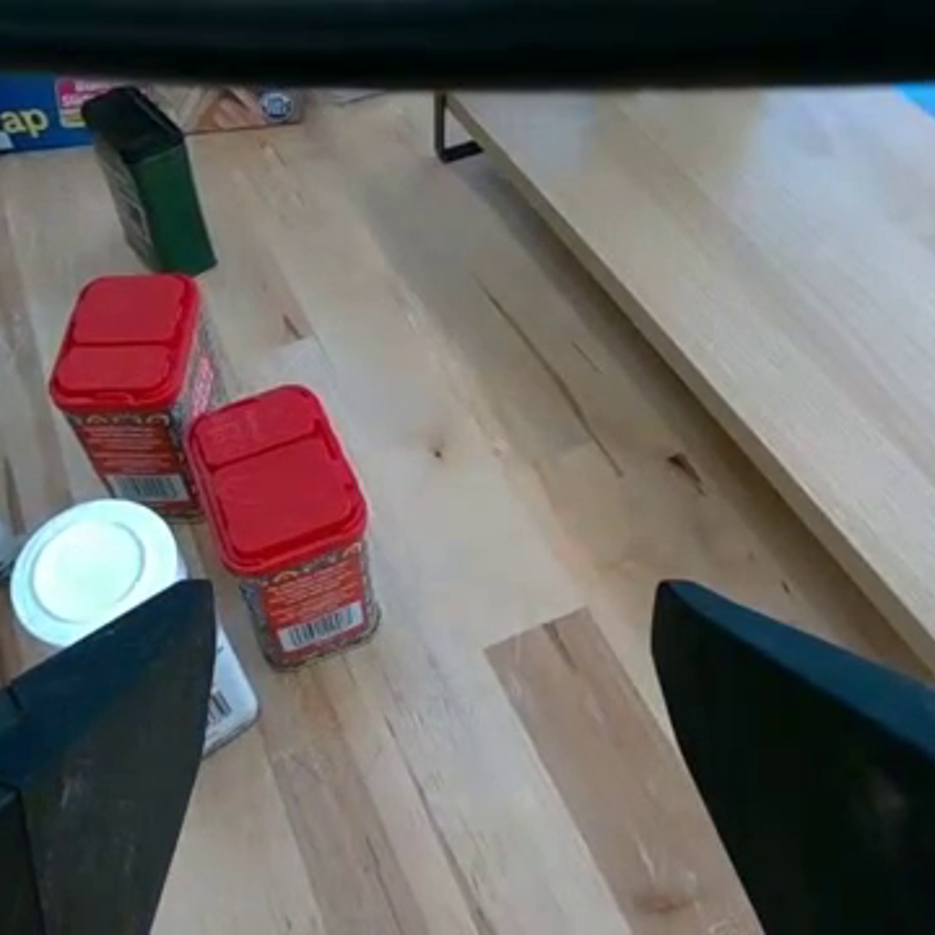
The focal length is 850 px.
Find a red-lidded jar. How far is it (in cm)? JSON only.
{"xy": [281, 494], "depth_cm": 26.1}
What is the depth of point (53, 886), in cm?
6.4
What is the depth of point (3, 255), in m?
0.467
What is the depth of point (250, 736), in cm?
30.0
